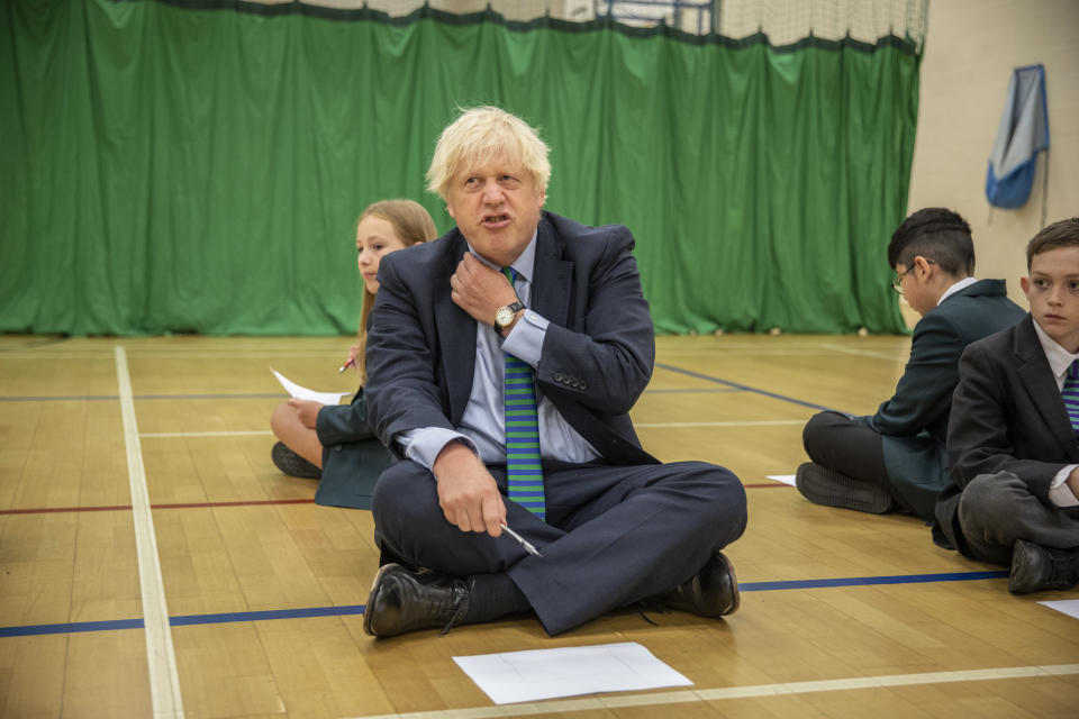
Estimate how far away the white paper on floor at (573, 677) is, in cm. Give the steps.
Edge pixels: (453, 658), (692, 683)
Physical span ~ 37.8 cm
Span in pixels = sqrt((692 - 453)**2 + (683 - 658)**2) = 240 px
Focal length ~ 1090 px
Depth = focal length * physical span / span in pixels = 1090 * 37.8 / 240 = 171.7 cm
